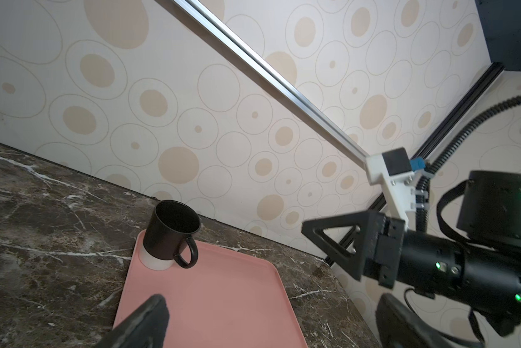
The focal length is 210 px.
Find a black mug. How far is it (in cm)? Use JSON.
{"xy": [176, 220], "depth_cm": 43.2}
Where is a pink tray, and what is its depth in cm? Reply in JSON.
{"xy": [234, 331], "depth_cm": 39.8}
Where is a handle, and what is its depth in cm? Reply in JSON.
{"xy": [190, 241], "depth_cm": 38.0}
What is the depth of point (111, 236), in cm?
40.2
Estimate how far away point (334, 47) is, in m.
0.56
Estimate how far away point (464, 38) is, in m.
0.67
